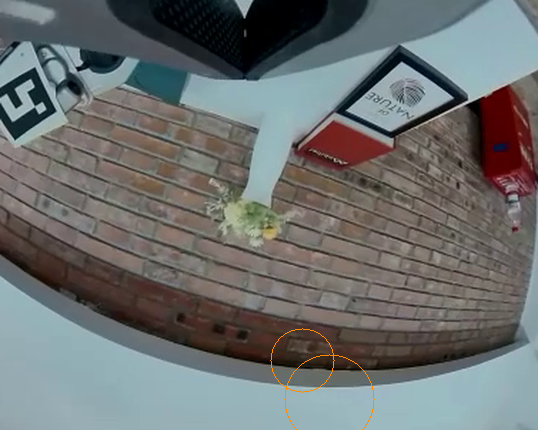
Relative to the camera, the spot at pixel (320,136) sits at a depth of 50.7 centimetres.
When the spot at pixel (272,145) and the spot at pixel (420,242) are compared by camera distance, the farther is the spot at pixel (420,242).
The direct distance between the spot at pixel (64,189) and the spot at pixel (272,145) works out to 65.0 centimetres.
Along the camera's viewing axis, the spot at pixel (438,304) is 83.4 centimetres out.
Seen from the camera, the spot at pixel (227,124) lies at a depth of 61.7 centimetres.
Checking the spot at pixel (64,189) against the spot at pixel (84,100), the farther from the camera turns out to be the spot at pixel (64,189).
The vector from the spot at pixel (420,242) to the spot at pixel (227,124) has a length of 86.2 centimetres.
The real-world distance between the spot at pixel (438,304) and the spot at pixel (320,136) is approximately 94.6 centimetres.
